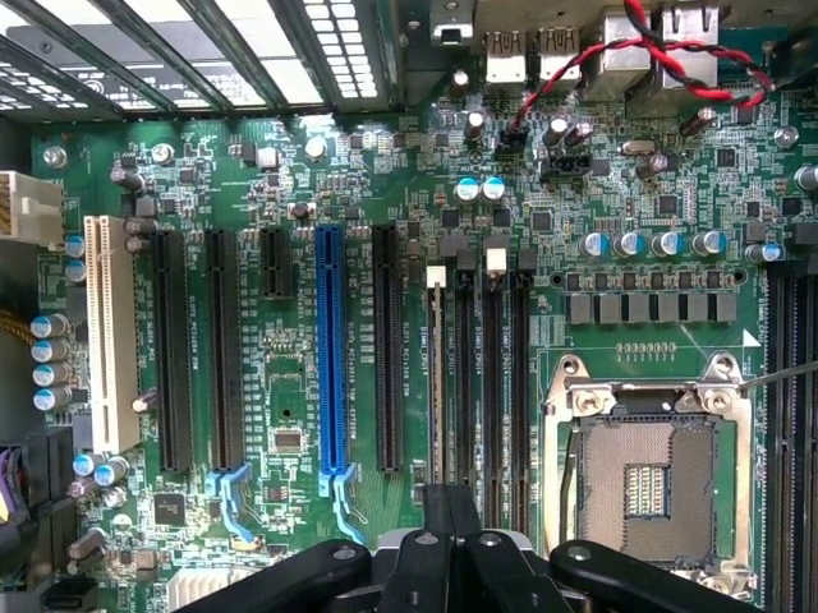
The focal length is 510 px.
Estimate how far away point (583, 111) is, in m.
0.183
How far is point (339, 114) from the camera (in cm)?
18.8
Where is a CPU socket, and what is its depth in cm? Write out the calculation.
Position in the image: (647, 485)
Edge pixels: (541, 477), (750, 476)
Size in pixels = sqrt((750 - 541)^2 + (477 - 476)^2) = 209 px
Actual size ≈ 7.8 cm
Depth = focal length * actual size / size in pixels = 510 * 7.8 / 209 = 19.0 cm
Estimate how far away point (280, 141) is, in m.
0.188
